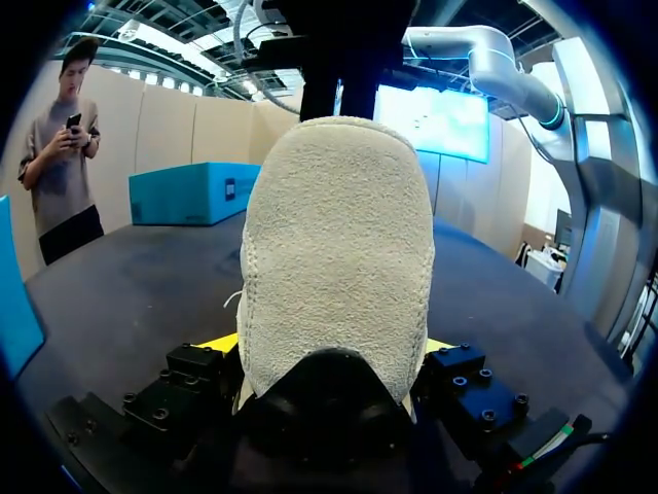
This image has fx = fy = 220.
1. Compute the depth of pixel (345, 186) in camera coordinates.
7.3 centimeters.
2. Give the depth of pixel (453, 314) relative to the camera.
17.8 centimeters.
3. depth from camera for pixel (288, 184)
7.3 centimeters.
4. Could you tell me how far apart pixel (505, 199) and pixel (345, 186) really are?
272.8 centimeters.
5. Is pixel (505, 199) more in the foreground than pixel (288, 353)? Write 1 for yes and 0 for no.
0
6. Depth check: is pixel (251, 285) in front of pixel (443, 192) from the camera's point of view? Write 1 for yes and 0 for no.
1
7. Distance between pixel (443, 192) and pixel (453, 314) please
223.6 centimeters.
